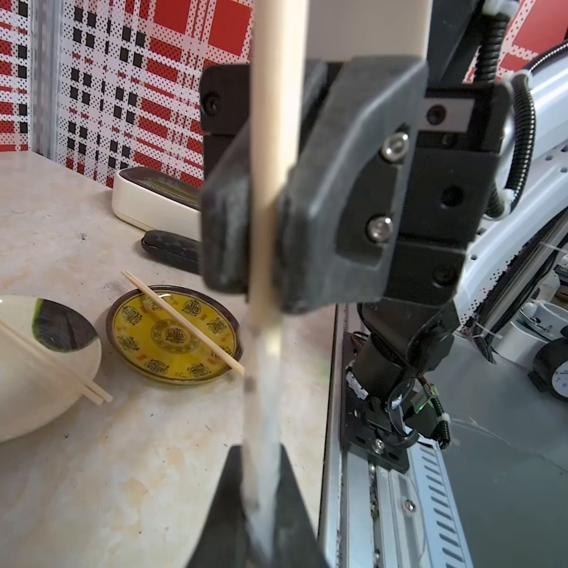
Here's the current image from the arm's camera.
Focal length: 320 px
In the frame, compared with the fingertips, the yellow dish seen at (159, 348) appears higher.
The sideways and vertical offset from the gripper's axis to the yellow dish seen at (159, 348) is 99 mm left and 123 mm down.
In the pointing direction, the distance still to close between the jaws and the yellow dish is 208 mm.
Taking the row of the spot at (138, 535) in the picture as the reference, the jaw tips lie above it.
